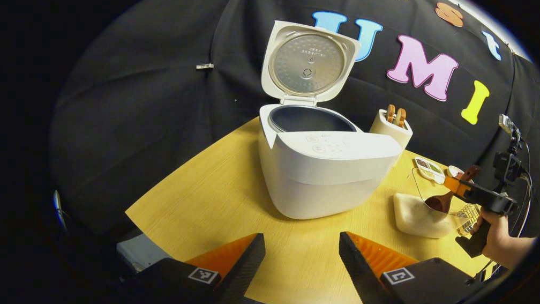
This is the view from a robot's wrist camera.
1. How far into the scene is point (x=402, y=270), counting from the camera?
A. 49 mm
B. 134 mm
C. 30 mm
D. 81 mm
A. 49 mm
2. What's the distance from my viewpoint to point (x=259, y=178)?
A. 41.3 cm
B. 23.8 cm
A. 41.3 cm
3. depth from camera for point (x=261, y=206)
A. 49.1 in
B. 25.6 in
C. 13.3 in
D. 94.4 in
C. 13.3 in
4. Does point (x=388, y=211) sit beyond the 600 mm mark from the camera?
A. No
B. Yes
A. No
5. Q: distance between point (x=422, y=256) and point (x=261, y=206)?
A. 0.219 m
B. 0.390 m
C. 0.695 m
B. 0.390 m
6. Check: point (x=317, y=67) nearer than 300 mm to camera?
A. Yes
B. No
B. No
